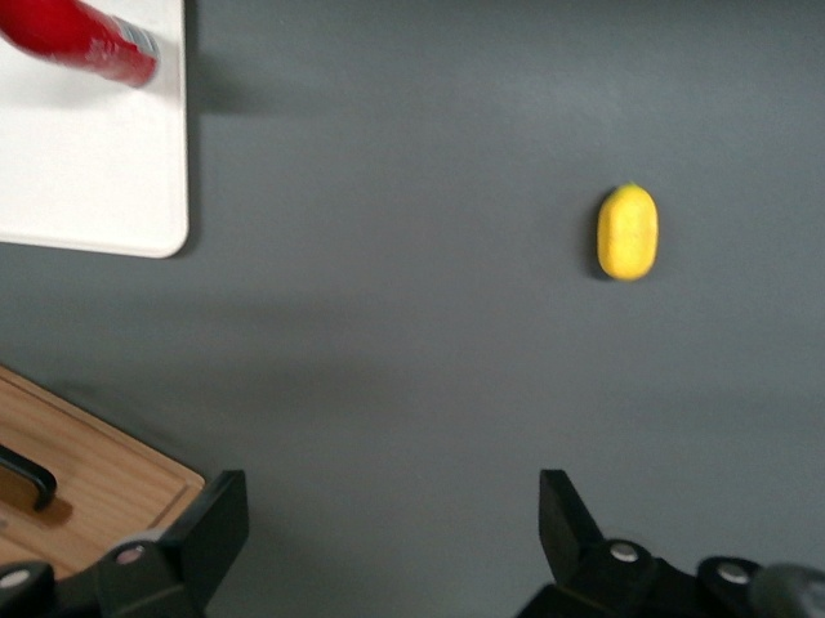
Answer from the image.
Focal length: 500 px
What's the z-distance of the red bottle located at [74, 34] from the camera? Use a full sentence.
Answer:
Relative to the camera, the red bottle located at [74, 34] sits at a depth of 35.5 cm.
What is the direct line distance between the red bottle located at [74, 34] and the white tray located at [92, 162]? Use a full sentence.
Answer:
The actual distance between the red bottle located at [74, 34] and the white tray located at [92, 162] is close to 14.3 cm.
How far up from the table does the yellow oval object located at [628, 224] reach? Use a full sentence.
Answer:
In this pose, the height of the yellow oval object located at [628, 224] is 4.3 cm.
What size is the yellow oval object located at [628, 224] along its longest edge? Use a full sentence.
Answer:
Measured along its longest side, the yellow oval object located at [628, 224] is about 8.5 cm.
